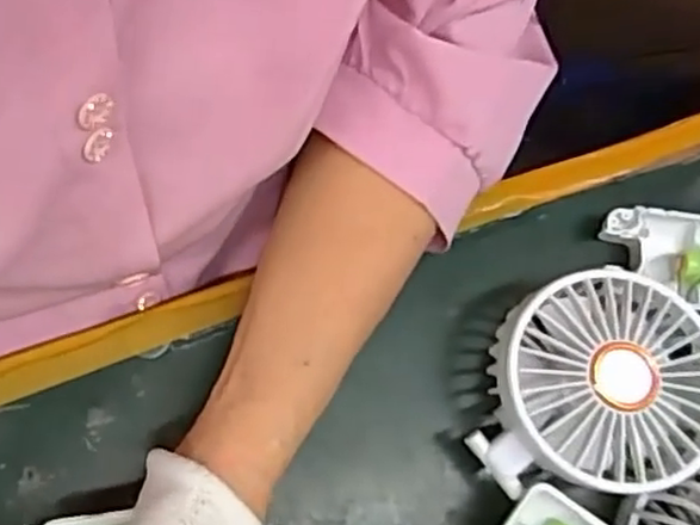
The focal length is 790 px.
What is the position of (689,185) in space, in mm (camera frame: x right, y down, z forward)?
(161, -39, 420)

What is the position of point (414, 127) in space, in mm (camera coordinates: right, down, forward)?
(24, -55, 326)

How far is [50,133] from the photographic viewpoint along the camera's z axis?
228 mm

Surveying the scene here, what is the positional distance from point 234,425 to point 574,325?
152 millimetres

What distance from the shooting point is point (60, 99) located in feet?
0.734

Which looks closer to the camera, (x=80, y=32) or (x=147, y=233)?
(x=80, y=32)

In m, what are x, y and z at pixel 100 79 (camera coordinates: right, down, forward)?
(-0.075, -0.055, 0.225)

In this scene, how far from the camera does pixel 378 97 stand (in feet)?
1.063

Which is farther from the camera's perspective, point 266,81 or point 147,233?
point 147,233

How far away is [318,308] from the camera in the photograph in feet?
1.004

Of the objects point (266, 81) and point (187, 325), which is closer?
point (266, 81)

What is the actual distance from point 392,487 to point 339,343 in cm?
8.5

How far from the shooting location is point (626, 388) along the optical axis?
1.117 ft

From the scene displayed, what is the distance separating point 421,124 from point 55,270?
156 millimetres

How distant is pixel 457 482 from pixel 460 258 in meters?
0.101

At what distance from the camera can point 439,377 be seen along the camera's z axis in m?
0.386

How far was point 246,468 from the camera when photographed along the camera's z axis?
0.282 metres

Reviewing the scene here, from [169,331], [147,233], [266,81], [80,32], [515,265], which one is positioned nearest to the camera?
[80,32]

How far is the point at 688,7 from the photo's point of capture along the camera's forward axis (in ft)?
3.837

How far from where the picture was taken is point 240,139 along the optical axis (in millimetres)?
267

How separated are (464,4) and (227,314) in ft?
0.537

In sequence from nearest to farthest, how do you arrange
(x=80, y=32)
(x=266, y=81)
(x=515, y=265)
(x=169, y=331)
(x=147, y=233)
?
1. (x=80, y=32)
2. (x=266, y=81)
3. (x=147, y=233)
4. (x=169, y=331)
5. (x=515, y=265)

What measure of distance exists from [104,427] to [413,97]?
19.4 cm
